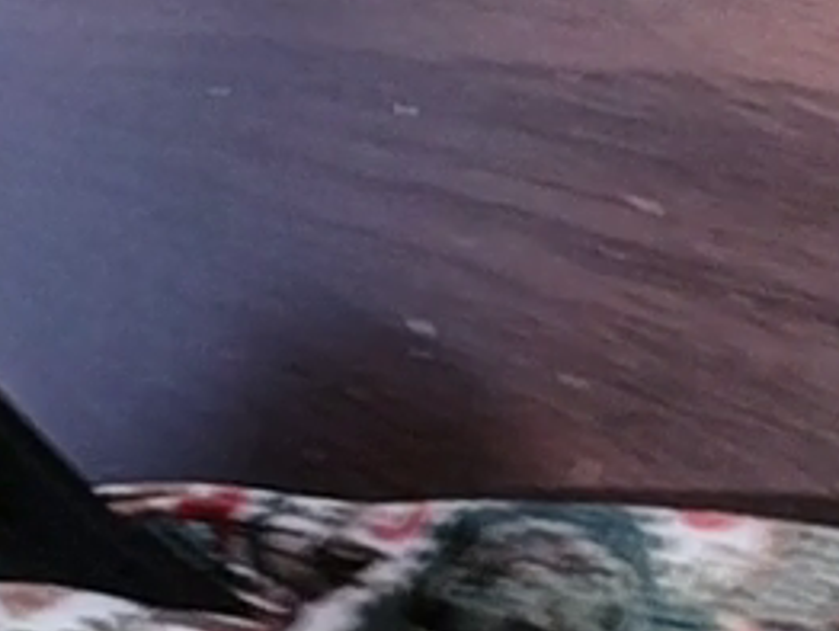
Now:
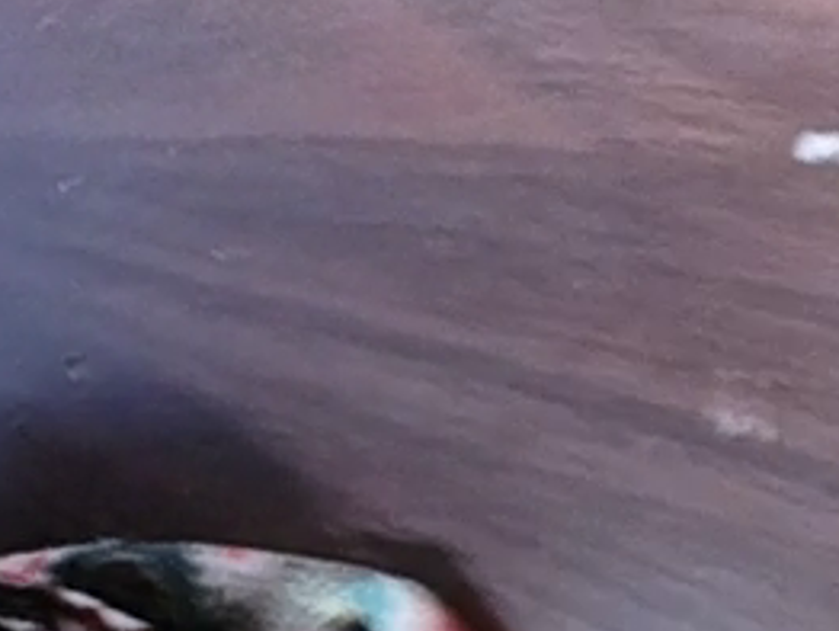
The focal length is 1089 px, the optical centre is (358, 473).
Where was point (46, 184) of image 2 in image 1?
[376, 104]
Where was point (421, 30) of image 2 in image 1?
out of view
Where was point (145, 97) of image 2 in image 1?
[524, 13]
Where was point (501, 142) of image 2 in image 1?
out of view
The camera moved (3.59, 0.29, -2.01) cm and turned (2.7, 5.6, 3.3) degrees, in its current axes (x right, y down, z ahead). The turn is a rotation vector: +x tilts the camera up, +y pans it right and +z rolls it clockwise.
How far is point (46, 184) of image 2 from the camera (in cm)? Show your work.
Same point in image 1: (376, 104)
Lens distortion: too large to triangulate
Estimated depth ~ 16.7 cm
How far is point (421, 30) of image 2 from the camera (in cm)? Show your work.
Same point in image 1: out of view, so can't triangulate
Estimated depth ~ 11.7 cm
